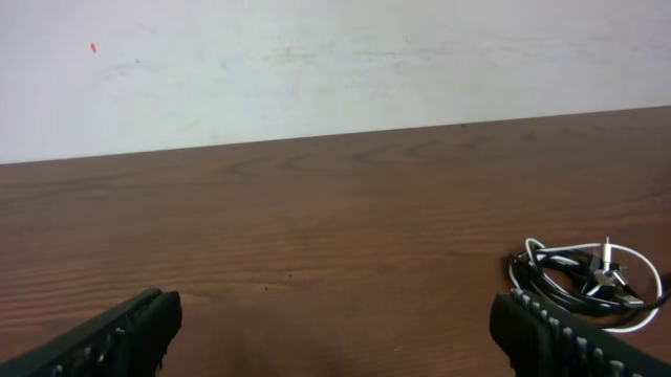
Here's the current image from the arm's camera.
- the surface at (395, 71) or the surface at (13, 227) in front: the surface at (13, 227)
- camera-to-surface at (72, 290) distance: 310 mm
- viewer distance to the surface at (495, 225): 398 mm
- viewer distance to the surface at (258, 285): 318 mm
